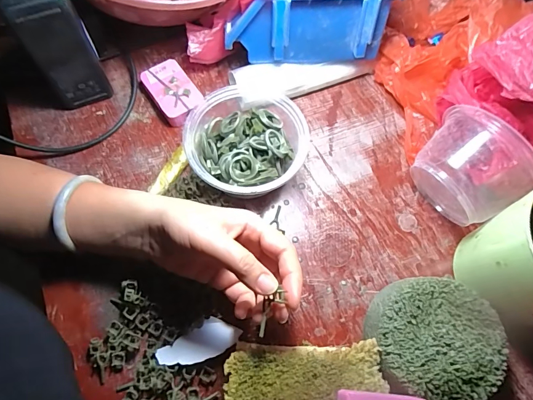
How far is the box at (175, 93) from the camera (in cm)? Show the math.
Opposite edges: (142, 71), (183, 123)
True size ≈ 7.4 cm
Size in the image = √((183 - 142)² + (123 - 71)²) = 66 px
Focal length ≈ 370 px
Distance = focal length × true size / size in the image = 370 × 7.4 / 66 = 41.5 cm
